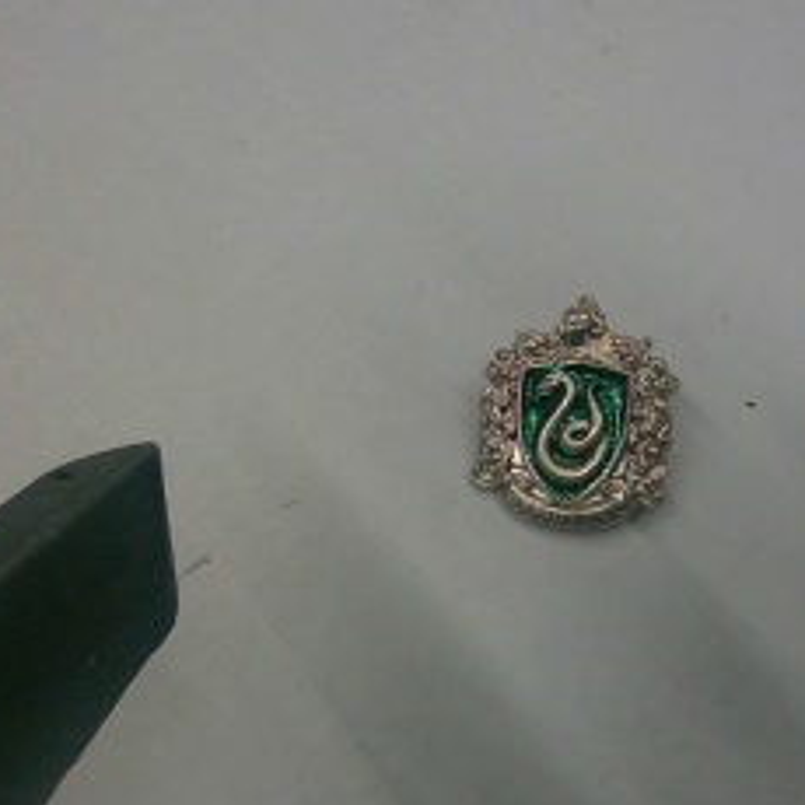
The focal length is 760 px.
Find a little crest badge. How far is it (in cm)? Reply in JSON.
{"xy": [579, 421], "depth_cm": 12.8}
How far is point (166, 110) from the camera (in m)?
0.182
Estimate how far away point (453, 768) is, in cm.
11.5
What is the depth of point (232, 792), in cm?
11.5
